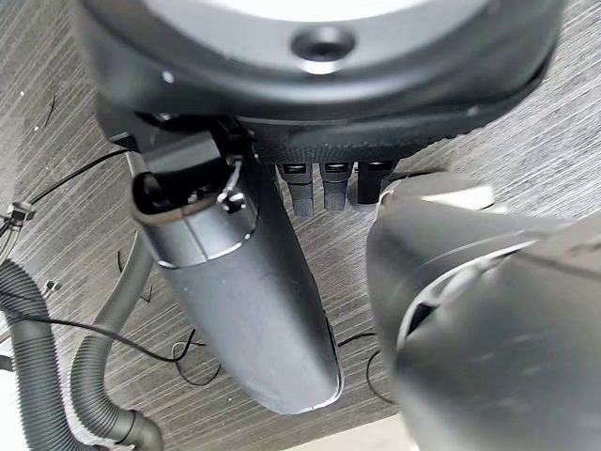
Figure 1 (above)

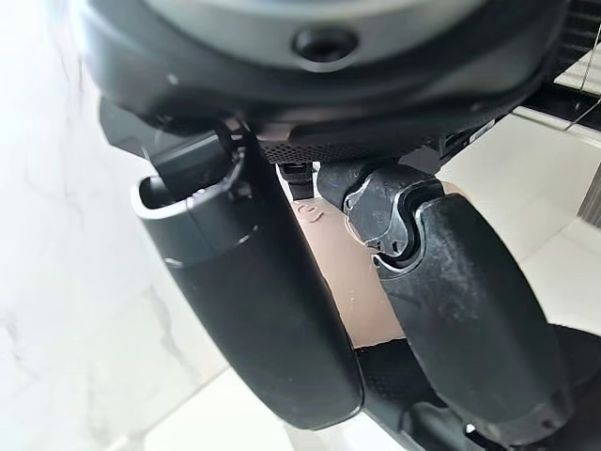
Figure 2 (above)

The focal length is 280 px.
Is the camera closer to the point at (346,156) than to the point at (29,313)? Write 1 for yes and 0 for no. 1
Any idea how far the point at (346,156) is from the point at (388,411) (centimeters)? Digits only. 8.1
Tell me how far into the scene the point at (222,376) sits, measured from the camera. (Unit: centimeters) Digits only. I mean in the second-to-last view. 80.9
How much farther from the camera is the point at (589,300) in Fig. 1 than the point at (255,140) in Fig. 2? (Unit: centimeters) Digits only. 2.5
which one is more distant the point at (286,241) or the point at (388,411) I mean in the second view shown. point at (388,411)
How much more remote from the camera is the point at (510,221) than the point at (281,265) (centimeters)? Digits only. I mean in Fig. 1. 9.9
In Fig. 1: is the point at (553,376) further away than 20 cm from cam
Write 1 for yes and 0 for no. 0
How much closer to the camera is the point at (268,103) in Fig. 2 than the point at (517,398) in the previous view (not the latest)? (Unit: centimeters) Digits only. 3.1
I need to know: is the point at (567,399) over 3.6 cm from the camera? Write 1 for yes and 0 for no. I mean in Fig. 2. 1
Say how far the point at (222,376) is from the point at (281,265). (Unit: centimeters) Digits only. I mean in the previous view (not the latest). 86.7
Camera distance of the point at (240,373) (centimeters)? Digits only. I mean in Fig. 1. 8.0
